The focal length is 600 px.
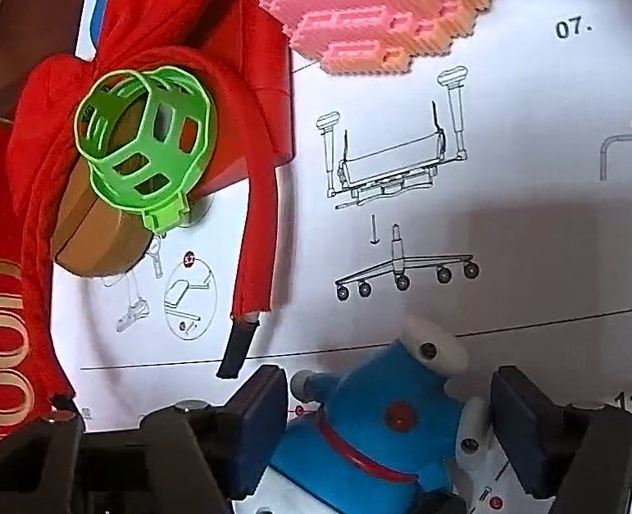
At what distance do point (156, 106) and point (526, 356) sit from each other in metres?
0.156

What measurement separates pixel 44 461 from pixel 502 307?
13.0 centimetres

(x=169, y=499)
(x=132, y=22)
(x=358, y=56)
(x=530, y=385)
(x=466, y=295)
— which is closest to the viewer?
(x=169, y=499)

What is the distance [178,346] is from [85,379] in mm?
85

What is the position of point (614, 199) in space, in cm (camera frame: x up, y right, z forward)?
(1.5, 7.9, 15.0)

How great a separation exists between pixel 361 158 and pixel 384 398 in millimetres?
96

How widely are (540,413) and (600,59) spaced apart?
11.0cm

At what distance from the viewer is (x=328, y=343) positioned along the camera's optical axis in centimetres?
20.7

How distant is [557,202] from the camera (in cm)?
16.1

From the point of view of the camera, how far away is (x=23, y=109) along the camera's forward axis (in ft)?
0.988

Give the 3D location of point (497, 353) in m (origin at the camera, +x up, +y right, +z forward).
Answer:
(-0.028, 0.051, 0.167)

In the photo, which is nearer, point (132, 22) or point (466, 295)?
point (466, 295)

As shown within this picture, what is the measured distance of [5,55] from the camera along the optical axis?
53.3 centimetres

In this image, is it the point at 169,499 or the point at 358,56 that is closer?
the point at 169,499

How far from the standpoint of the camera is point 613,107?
0.153m

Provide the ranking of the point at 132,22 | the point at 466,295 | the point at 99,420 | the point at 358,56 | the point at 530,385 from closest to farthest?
the point at 530,385
the point at 466,295
the point at 358,56
the point at 132,22
the point at 99,420

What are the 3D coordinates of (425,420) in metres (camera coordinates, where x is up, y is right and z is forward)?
(-0.037, 0.024, 0.136)

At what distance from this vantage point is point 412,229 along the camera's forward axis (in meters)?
0.191

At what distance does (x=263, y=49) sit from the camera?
0.229 metres

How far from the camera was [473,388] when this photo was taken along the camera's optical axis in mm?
170

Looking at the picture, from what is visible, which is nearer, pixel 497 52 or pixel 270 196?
pixel 497 52

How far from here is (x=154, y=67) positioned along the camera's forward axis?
0.245 meters

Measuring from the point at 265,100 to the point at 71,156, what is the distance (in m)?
0.116
